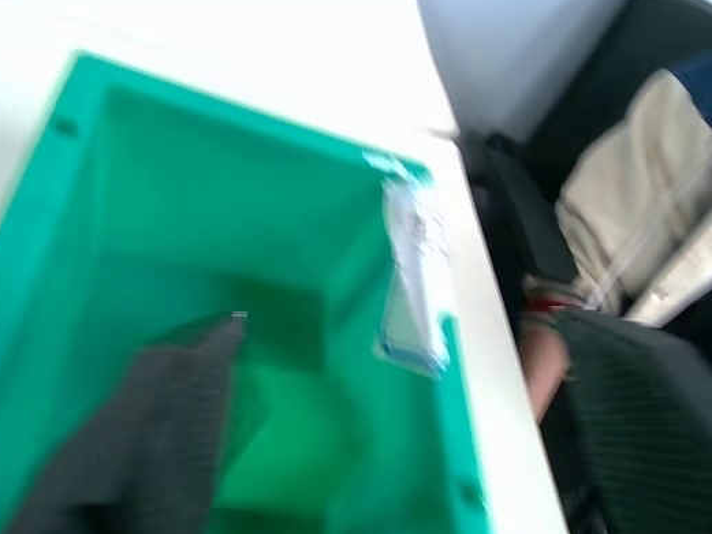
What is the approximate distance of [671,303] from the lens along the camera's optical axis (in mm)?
619

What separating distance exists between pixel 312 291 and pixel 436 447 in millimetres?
123

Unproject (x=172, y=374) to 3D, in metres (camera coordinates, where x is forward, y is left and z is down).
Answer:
(0.070, 0.024, 0.014)

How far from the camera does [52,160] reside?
0.493ft

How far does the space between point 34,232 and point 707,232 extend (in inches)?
25.86

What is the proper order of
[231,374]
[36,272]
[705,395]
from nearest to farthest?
[705,395] → [231,374] → [36,272]

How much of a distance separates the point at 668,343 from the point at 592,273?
2.261 ft

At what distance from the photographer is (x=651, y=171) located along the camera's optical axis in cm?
66.2

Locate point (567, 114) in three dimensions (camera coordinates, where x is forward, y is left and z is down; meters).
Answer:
(0.864, -0.342, -0.247)

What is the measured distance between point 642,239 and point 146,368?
0.709 metres

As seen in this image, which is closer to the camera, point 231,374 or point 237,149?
point 231,374

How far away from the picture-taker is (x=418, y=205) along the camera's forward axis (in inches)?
7.35

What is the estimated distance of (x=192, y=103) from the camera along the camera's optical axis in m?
0.185

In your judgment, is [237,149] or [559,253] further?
[559,253]

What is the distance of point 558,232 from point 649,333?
0.696 metres

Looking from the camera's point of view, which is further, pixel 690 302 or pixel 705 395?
pixel 690 302

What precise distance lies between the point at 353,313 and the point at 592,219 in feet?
1.927

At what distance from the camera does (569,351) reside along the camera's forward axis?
0.097m

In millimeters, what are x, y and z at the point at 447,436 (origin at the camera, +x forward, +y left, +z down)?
(161, -28, 52)

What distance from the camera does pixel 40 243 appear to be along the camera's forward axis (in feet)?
0.447

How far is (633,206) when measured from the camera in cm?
67.6

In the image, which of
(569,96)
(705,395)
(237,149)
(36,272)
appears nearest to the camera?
(705,395)

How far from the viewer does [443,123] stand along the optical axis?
0.463 meters
